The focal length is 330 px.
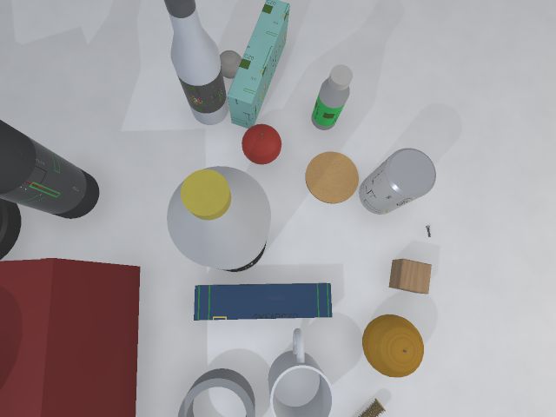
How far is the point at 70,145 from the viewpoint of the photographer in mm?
528

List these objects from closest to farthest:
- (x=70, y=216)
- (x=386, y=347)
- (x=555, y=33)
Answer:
(x=386, y=347), (x=70, y=216), (x=555, y=33)

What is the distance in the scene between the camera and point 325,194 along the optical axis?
532 millimetres

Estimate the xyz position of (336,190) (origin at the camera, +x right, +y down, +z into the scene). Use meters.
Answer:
(0.094, -0.028, 0.534)

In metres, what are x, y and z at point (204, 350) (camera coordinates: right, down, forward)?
(-0.105, 0.203, 0.479)

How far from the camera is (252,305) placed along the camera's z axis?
0.456 meters

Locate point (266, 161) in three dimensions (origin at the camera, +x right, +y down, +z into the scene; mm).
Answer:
(-18, -72, 505)

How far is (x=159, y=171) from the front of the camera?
528mm

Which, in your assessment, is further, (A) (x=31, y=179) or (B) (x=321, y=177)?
(B) (x=321, y=177)

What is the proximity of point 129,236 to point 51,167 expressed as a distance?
148 mm

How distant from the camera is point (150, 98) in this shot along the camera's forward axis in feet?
1.812

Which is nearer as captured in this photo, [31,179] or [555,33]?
[31,179]

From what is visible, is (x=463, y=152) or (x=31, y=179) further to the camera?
(x=463, y=152)

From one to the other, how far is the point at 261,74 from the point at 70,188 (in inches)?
11.88

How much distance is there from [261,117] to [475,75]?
393mm

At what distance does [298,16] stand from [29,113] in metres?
0.480

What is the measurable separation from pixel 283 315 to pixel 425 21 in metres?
0.578

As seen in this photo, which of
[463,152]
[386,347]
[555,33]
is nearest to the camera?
[386,347]

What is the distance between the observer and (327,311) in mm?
460

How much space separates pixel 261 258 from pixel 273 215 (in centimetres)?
7.0

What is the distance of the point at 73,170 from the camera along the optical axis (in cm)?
44.9

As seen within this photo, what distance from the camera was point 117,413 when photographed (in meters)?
0.401

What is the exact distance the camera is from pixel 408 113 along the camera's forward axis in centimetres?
57.4
